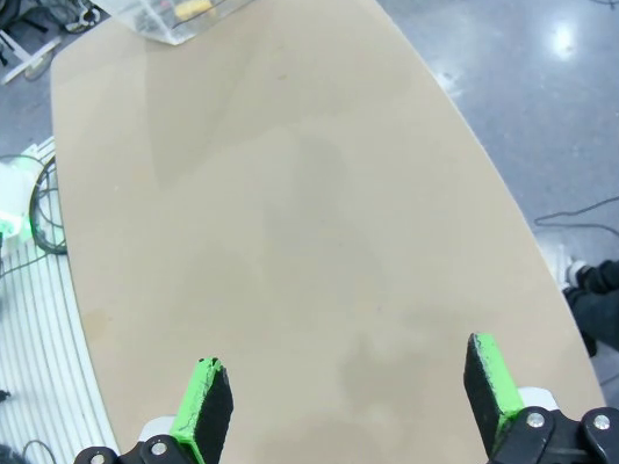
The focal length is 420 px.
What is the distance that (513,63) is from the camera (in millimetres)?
1226

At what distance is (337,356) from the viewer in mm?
372

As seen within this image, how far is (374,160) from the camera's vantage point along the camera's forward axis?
41.7 centimetres

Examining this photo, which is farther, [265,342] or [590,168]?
[590,168]

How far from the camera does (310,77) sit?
46.4 centimetres

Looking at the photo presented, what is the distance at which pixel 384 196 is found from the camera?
0.404 metres

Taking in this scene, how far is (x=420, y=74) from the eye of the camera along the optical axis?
434mm

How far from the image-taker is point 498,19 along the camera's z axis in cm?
129.1

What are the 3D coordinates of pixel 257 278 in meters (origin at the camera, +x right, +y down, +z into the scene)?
(-0.051, 0.046, 0.409)

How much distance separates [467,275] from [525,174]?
91.0 centimetres

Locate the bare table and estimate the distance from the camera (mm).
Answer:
(312, 215), 415 mm

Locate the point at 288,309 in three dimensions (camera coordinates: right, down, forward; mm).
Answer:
(-20, 73, 395)

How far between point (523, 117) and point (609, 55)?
51.0 centimetres

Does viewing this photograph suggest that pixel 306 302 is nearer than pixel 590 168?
Yes

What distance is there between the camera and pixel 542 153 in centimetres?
111.6

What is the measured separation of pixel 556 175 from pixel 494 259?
36.61 inches

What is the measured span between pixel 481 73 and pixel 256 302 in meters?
1.192
